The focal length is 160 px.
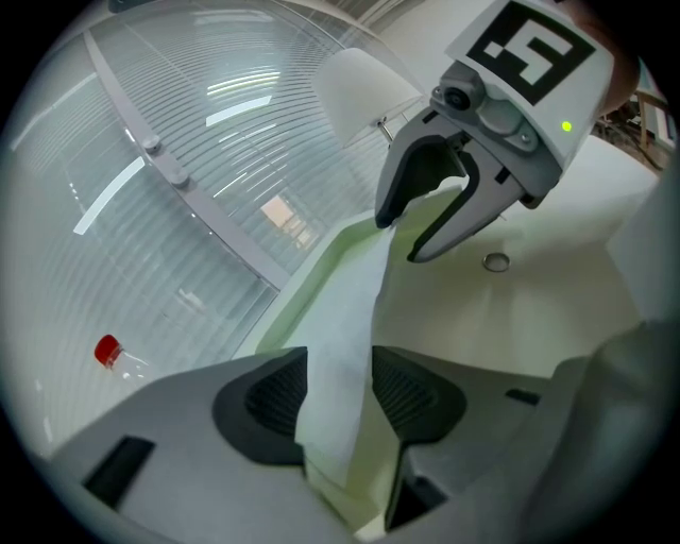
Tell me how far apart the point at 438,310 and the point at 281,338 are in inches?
7.63

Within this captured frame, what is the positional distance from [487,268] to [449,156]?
4.34 inches

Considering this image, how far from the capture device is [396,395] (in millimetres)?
69

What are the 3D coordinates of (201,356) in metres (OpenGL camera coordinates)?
(-0.230, -0.139, -0.194)

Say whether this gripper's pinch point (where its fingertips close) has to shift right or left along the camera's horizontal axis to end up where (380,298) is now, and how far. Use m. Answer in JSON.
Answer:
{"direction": "right", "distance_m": 0.037}

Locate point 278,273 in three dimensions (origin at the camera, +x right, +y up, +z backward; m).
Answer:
(-0.107, -0.003, -0.262)

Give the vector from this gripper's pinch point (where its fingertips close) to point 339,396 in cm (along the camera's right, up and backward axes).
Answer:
(-1.0, -5.4, -0.8)

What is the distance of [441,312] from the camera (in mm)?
130

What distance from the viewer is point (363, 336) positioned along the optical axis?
0.155 m

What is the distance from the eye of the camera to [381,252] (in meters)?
0.234

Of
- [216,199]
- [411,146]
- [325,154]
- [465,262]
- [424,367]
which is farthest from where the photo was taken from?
[325,154]

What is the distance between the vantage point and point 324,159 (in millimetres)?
353

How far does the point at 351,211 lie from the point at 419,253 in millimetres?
313

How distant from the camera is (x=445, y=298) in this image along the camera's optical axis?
13.7cm

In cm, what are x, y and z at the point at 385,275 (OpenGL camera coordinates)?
(5.5, -0.5, -20.1)

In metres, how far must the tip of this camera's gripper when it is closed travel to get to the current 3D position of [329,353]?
0.064

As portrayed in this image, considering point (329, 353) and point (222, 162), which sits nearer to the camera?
point (329, 353)

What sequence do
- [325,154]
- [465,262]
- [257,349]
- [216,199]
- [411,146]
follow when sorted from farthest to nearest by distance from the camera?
[325,154] > [216,199] > [257,349] > [465,262] > [411,146]

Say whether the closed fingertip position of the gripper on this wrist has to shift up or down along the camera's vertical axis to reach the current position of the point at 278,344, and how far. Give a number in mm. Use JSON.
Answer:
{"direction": "down", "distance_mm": 47}

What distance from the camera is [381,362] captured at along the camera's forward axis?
86 millimetres

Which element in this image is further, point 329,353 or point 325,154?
point 325,154

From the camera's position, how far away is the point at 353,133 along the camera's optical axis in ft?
0.794

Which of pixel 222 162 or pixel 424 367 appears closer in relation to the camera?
pixel 424 367

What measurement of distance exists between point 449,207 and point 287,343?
0.238 meters

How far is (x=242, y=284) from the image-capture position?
0.246 metres

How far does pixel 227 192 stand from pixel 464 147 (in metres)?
0.326

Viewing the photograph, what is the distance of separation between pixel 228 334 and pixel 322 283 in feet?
0.598
